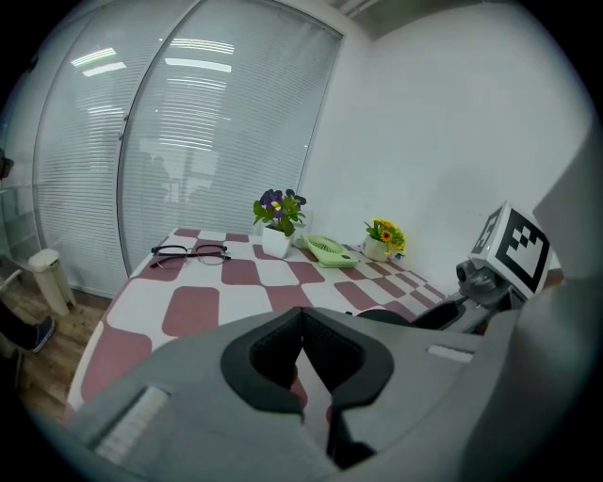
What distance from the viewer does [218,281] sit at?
0.650ft

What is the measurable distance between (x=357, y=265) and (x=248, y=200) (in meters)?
0.69

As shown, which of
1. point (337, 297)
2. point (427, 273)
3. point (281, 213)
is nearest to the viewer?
point (337, 297)

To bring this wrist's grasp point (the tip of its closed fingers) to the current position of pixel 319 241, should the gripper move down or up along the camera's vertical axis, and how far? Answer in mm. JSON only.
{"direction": "up", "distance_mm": 51}

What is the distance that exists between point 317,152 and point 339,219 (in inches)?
18.31

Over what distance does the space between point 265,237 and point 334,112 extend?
1015mm

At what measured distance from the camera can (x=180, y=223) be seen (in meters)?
0.65

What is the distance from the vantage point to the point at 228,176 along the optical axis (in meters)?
0.69

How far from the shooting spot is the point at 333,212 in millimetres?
945

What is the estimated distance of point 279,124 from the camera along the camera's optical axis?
26.86 inches

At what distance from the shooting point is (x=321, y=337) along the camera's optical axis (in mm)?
78

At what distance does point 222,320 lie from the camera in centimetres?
14.1

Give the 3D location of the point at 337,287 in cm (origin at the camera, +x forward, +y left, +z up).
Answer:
(27.5, -7.2, -9.5)

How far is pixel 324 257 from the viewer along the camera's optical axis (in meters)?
0.34

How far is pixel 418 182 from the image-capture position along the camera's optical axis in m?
0.48

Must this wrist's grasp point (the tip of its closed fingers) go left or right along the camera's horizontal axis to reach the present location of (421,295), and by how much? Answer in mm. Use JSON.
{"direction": "right", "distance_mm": 328}

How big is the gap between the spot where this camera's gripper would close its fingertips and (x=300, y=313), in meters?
0.02

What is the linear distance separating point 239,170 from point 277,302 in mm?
759

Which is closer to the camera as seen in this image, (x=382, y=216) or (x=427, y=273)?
(x=427, y=273)

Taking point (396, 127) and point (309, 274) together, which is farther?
point (396, 127)

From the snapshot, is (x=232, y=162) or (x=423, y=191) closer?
(x=423, y=191)

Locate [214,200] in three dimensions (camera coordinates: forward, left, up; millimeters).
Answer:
(701, 488, 220)

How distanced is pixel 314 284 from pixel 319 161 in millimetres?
855

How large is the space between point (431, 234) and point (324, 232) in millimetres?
683

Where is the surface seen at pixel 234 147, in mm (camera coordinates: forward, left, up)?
(638, 364, 500)

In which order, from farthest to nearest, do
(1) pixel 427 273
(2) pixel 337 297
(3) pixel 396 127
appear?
(3) pixel 396 127 → (1) pixel 427 273 → (2) pixel 337 297

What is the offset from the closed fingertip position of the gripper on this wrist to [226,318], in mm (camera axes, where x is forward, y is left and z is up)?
(35, 98, -40)
